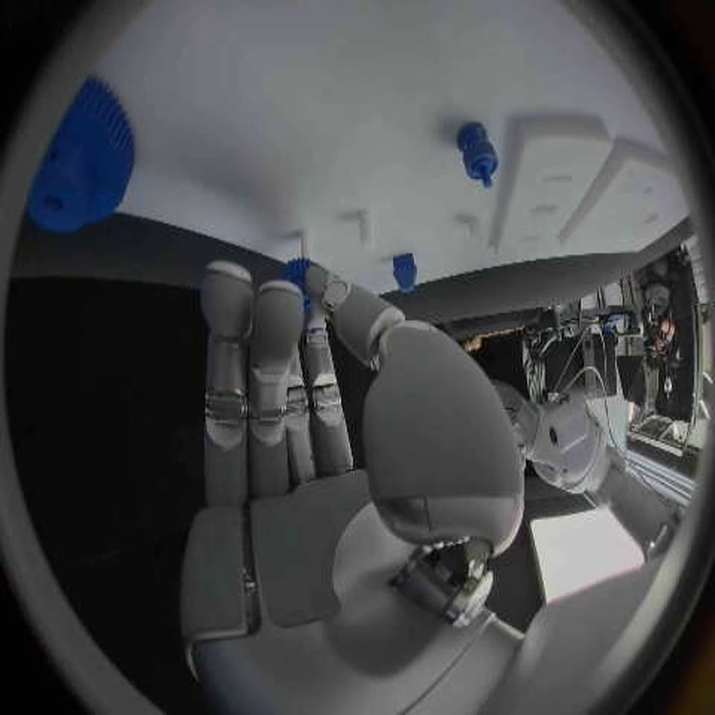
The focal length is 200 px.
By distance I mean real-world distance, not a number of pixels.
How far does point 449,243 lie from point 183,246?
7.62 inches

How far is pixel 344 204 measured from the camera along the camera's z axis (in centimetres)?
9.6

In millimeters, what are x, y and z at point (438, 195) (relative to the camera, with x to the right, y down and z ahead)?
(48, -70, 89)

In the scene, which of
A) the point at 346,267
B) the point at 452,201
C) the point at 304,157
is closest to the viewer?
the point at 304,157

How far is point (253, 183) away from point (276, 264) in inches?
2.96

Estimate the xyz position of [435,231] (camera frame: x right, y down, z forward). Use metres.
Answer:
(0.059, -0.070, 0.122)

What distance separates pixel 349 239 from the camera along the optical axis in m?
0.128

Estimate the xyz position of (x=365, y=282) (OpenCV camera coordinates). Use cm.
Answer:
(1.6, -6.2, 20.5)

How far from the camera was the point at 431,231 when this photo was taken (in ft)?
0.402

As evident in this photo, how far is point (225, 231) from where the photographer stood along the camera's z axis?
0.096 m

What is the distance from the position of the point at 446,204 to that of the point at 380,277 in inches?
4.19

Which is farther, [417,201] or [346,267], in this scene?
[346,267]

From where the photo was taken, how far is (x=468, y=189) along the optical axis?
8.2 centimetres

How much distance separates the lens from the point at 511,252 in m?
0.138

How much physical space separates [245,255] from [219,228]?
0.038 meters

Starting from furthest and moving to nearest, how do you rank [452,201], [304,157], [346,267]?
[346,267] → [452,201] → [304,157]

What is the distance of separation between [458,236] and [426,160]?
2.93 inches

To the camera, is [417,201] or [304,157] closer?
[304,157]

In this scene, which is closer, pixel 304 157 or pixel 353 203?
pixel 304 157

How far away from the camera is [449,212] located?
0.101 m

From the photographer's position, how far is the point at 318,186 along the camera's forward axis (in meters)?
0.081

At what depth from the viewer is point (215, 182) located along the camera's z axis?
0.063 metres

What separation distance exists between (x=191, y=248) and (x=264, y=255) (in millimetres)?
54
